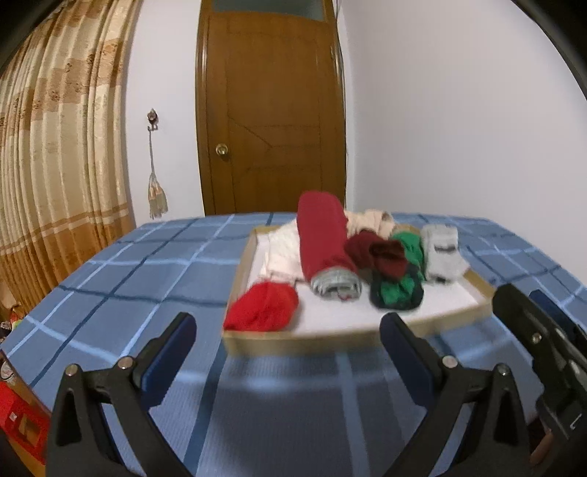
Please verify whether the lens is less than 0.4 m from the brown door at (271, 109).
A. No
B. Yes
A
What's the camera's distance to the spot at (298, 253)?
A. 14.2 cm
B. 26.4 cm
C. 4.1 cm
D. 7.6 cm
B
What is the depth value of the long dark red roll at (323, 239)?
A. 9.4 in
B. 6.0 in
A
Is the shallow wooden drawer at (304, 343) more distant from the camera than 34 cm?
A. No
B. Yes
A
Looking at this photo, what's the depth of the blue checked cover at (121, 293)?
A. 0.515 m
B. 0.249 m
B
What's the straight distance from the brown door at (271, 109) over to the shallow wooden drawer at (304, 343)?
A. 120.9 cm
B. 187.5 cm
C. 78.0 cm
A
